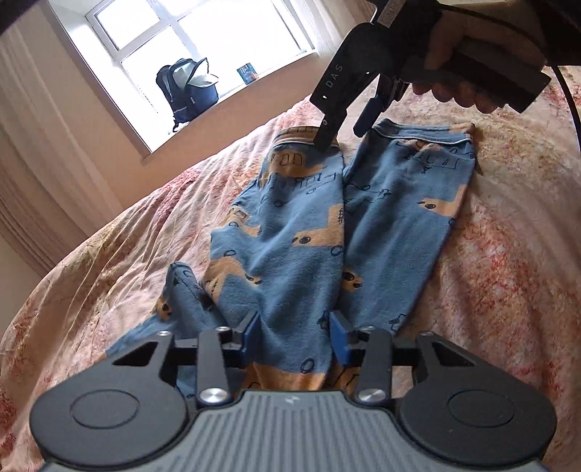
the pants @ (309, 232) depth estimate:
0.212 m.
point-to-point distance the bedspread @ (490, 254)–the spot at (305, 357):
0.139 m.
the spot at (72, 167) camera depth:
1.181 m.
